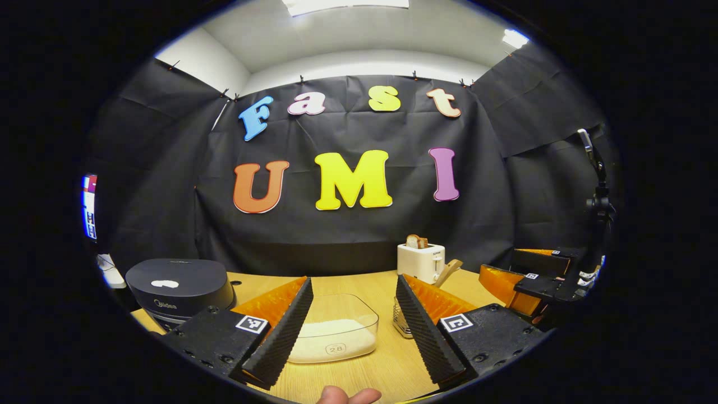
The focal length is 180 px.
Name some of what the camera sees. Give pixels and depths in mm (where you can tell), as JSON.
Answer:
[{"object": "holder", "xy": [399, 320], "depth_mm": 288}, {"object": "white toaster", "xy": [420, 261], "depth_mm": 519}, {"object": "dark rice cooker", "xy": [173, 287]}, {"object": "wooden table", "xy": [359, 370]}]

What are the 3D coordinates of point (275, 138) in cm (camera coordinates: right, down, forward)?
(-42.3, -38.0, 79.8)

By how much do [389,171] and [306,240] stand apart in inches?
19.17

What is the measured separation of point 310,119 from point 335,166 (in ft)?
1.124

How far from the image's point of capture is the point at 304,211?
0.735 meters

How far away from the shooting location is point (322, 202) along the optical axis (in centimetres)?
74.1

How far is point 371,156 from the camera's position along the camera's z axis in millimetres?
750

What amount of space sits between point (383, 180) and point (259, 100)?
0.968 m

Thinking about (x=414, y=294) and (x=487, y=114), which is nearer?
(x=414, y=294)

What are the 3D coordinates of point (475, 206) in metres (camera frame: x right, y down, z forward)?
(0.559, 0.018, 0.709)

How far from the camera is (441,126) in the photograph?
2.480 feet

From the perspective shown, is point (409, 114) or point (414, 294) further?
point (409, 114)

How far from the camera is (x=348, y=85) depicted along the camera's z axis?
0.820 metres

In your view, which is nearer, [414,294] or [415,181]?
[414,294]

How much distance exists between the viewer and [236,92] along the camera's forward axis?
0.872 m

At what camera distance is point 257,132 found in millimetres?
799

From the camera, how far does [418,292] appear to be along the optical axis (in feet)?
0.363

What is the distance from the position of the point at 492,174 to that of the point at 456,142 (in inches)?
10.45
